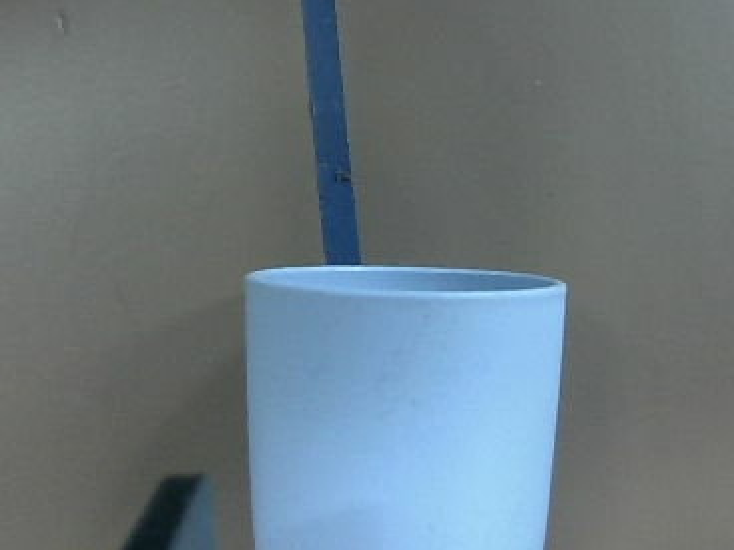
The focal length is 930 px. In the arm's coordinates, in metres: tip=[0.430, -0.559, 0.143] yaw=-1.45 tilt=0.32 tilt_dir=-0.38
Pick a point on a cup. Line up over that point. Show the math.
Cup: pixel (403, 385)
Going straight down, the gripper lands at: (432, 447)
Gap right in the picture ≈ -0.006 m
Gap up in the picture ≈ 0.015 m
Picture right, in the arm's axes = (cos(yaw), sin(yaw)) = (cos(-1.45), sin(-1.45)) = (0.121, -0.993)
Picture up, in the arm's axes = (-sin(yaw), cos(yaw)) = (0.993, 0.121)
Move = gap right · picture right + gap up · picture up = -0.006 · (0.121, -0.993) + 0.015 · (0.993, 0.121) = (0.014, 0.008) m
New position = tip + move = (0.430, -0.559) + (0.014, 0.008) = (0.444, -0.551) m
Distance to move = √(0.014² + 0.008²) = 0.016 m
Lined up already (within 0.02 m)? 0.016 < 0.02, so yes
